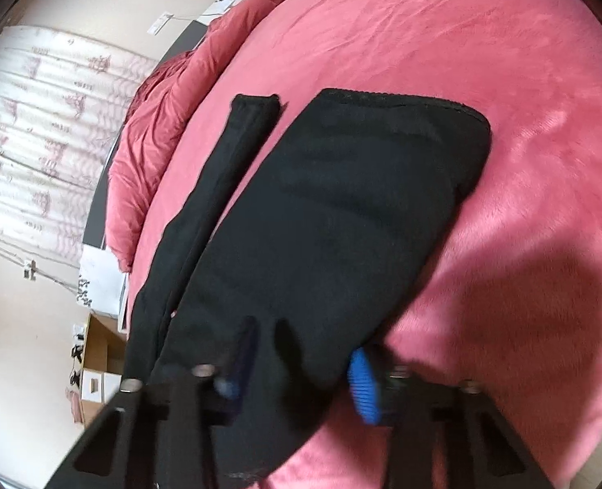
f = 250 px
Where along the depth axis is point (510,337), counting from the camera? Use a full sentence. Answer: The camera sees point (510,337) at a depth of 6.8cm.
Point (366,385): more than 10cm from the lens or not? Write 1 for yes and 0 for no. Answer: 0
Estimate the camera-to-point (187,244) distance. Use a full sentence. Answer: Looking through the camera, point (187,244) is about 29.2cm away.
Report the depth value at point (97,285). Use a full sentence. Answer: The z-distance from the camera to point (97,285) is 171.1cm.
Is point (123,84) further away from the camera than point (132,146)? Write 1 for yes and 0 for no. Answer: 1
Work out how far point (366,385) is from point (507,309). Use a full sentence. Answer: From point (366,385) to point (507,309) it is 6.3cm.
